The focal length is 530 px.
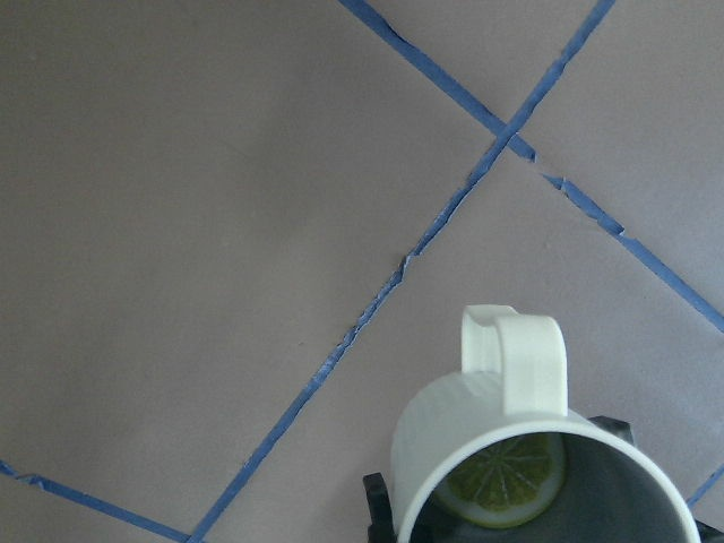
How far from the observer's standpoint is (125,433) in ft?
1.255

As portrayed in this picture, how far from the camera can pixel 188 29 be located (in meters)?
0.308

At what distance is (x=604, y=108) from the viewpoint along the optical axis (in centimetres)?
36.7

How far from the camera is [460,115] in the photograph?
0.351 metres

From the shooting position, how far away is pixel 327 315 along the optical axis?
0.381 m

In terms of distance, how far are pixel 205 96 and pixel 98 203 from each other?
94 mm

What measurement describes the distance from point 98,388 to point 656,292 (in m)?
0.431

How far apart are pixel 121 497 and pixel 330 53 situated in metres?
0.355

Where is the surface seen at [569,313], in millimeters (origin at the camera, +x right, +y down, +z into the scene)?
(164, 31, 416)

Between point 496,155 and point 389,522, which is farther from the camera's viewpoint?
point 496,155

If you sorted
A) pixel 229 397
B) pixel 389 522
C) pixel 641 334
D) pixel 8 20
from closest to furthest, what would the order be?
pixel 389 522, pixel 8 20, pixel 229 397, pixel 641 334

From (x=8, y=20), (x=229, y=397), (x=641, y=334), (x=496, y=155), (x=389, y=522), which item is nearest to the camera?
(x=389, y=522)

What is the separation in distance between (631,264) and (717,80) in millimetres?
143

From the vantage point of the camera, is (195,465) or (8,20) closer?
(8,20)

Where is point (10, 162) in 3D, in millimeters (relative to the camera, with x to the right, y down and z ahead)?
(-210, -67, 313)

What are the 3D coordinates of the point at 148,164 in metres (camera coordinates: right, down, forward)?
(-0.133, -0.069, 0.328)

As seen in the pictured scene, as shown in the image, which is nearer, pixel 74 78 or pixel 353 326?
pixel 74 78

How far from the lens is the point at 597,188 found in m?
0.386

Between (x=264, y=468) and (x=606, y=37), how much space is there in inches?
15.67

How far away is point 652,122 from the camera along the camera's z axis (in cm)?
37.7

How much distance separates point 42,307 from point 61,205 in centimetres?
7.1

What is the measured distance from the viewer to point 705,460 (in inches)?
19.54

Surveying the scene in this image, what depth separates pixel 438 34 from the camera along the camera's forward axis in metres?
0.332
